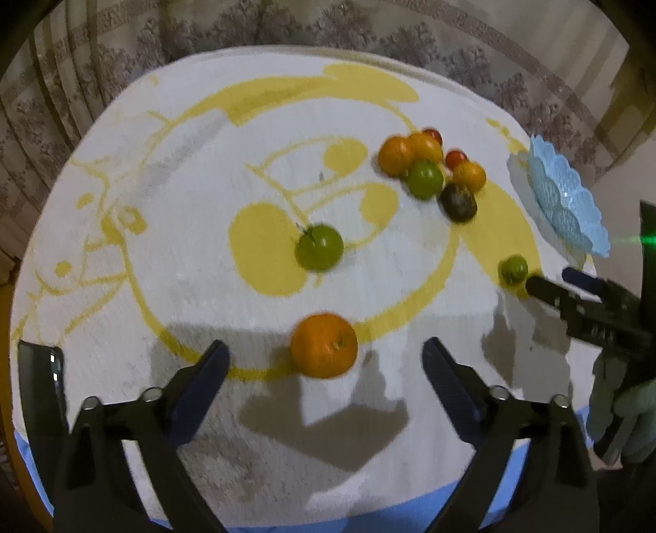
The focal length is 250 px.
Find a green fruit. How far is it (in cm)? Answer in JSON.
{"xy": [320, 247], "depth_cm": 15.8}
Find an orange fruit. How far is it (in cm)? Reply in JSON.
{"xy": [324, 341], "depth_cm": 13.2}
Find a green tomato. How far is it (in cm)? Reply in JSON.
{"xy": [515, 267], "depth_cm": 18.6}
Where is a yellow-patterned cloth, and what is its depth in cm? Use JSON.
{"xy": [174, 217], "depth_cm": 16.8}
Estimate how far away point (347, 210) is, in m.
0.198
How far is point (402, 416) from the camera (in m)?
0.144
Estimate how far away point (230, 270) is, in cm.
16.2
